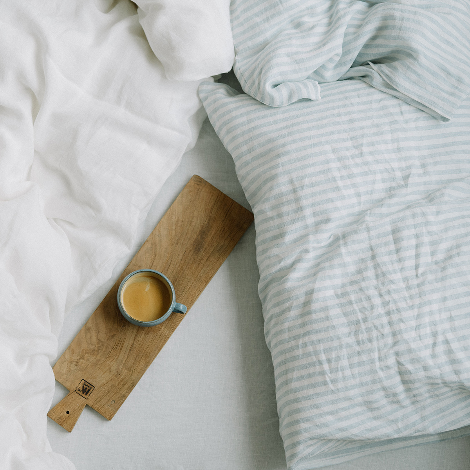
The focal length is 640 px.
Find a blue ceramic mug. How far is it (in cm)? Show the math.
Pixel: (147, 298)
Opposite edges: (117, 289), (186, 309)
Span in pixels = sqrt((186 - 117)^2 + (309 - 289)^2) = 72 px
Real span: about 11.6 cm
Depth = focal length * real span / span in pixels = 640 * 11.6 / 72 = 103.1 cm
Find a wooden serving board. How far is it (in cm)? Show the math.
Pixel: (128, 342)
Opposite edges: (60, 425), (226, 195)
Span in pixels = sqrt((226 - 60)^2 + (425 - 195)^2) = 284 px
Real span: about 46.7 cm
Depth = focal length * real span / span in pixels = 640 * 46.7 / 284 = 105.2 cm
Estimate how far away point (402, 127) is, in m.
1.041
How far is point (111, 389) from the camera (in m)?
1.029
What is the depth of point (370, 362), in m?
0.961
